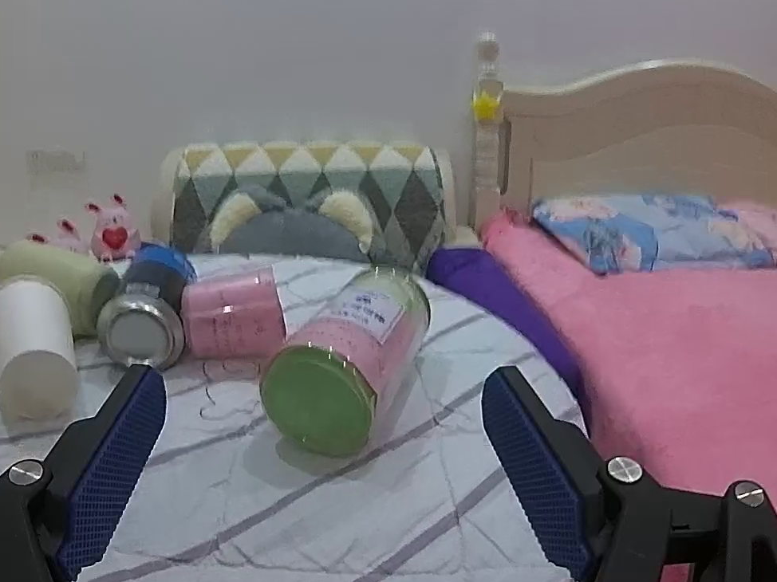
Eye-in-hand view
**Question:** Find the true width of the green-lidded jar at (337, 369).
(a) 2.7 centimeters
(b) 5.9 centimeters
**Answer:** (b)

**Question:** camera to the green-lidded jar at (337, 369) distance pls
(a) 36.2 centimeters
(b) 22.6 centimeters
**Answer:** (b)

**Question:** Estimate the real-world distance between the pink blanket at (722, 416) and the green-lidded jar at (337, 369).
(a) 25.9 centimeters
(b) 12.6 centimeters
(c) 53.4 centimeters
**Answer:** (c)

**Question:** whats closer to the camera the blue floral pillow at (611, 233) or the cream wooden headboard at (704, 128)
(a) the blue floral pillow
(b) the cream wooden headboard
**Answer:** (a)

